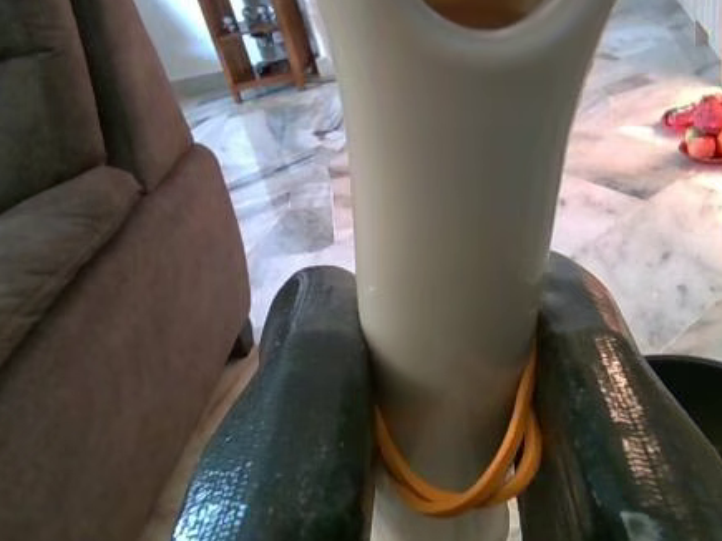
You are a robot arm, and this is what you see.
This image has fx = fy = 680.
The range from the camera to the spot at pixel [43, 455] is eighty-four centimetres.
The range from the camera to the spot at pixel [2, 175] is ninety-four centimetres.
The range from the camera to the spot at pixel [434, 352] is seven centimetres.
The range from the camera to the spot at pixel [453, 224] is six centimetres.
The range from the camera to the spot at pixel [97, 447] is ninety centimetres.
The range from the camera to the spot at pixel [437, 437] is eight centimetres.
